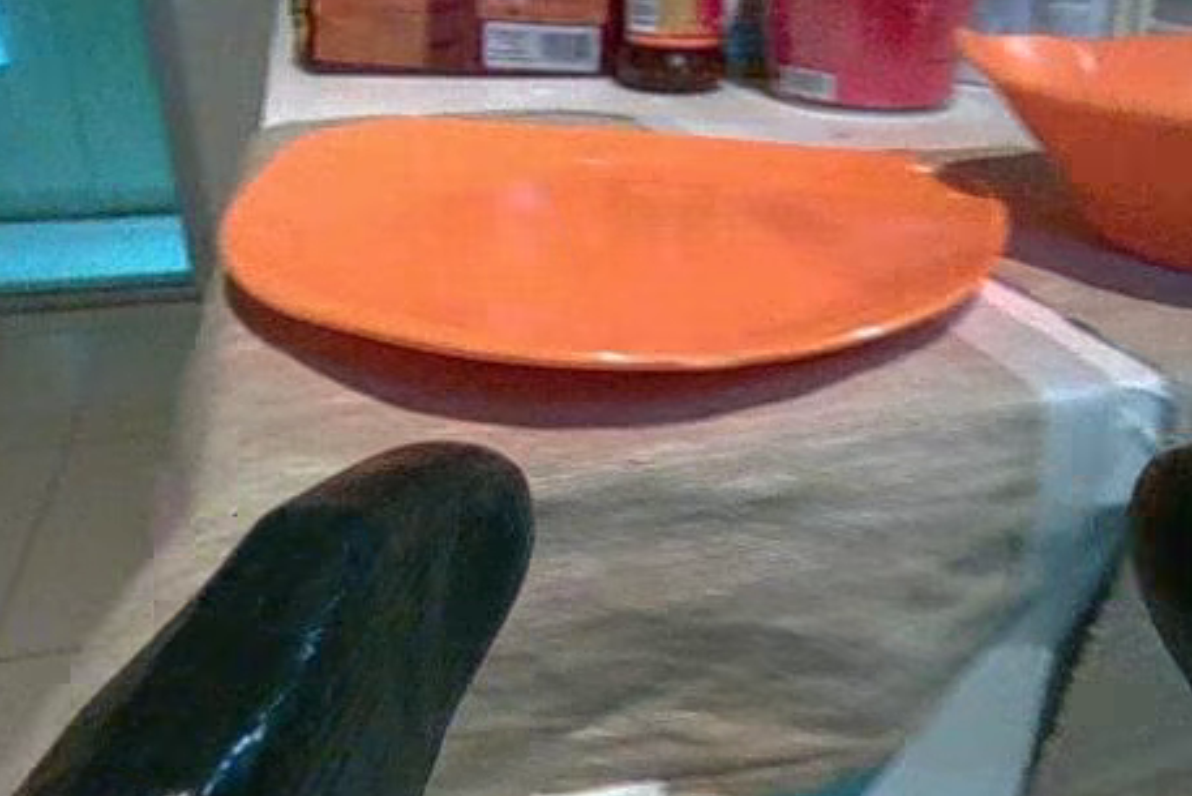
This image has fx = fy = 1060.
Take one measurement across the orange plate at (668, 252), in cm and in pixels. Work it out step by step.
Actual span: about 20.5 cm
Opposite edges: (225, 227), (986, 270)
Apparent span = sqrt((986 - 225)^2 + (270 - 227)^2) = 762 px
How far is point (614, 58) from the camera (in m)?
0.584
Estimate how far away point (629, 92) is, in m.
0.561
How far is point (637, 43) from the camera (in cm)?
55.5
